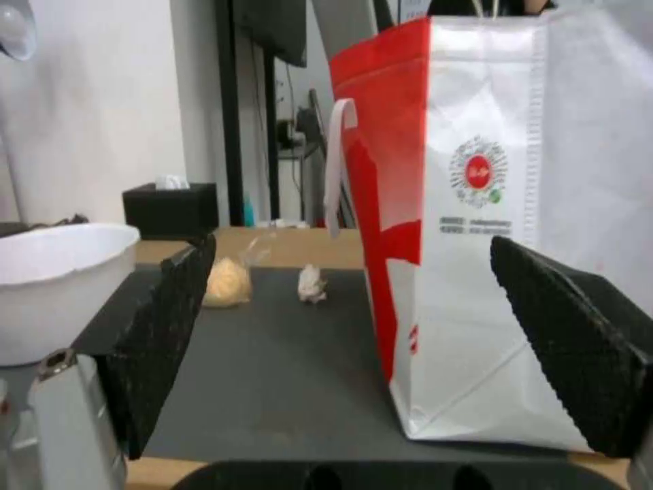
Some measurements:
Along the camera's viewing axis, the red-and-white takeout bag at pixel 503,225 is 27.3 centimetres out.
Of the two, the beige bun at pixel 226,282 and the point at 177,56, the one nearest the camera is the beige bun at pixel 226,282.
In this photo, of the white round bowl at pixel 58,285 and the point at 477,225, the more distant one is the white round bowl at pixel 58,285.
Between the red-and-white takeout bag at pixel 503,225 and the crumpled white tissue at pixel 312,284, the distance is 32.2 centimetres.
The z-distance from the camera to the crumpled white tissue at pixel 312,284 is 53.9 centimetres.
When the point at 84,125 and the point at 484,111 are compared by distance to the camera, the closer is the point at 484,111.
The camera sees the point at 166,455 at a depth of 31.0 centimetres.
